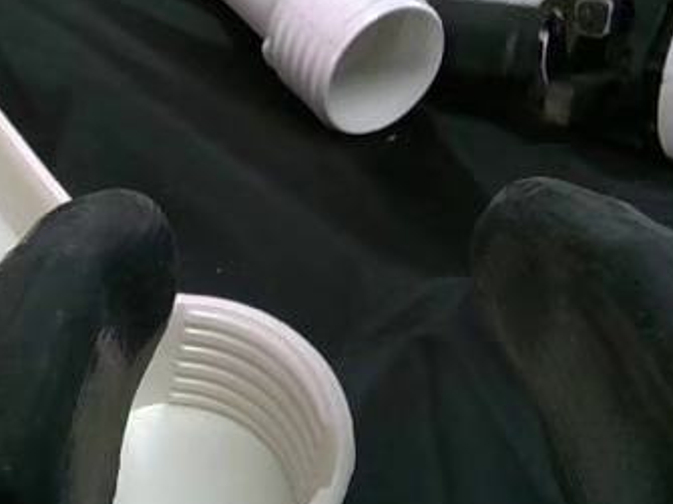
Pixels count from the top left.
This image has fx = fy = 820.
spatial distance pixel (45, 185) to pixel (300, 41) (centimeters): 10.7
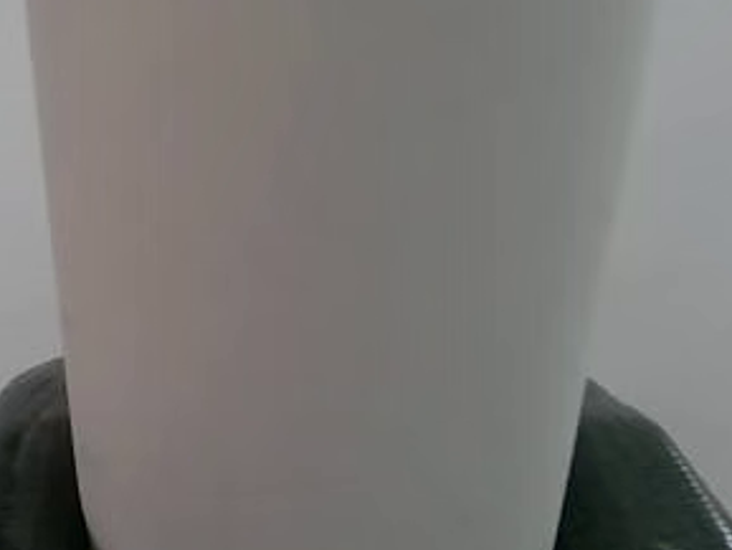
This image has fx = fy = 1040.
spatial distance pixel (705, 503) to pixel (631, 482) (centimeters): 0.4
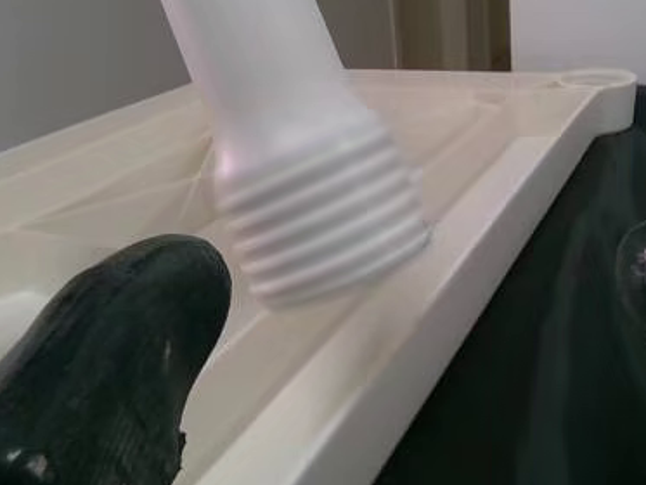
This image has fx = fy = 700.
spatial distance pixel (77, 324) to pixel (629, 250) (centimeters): 6.9
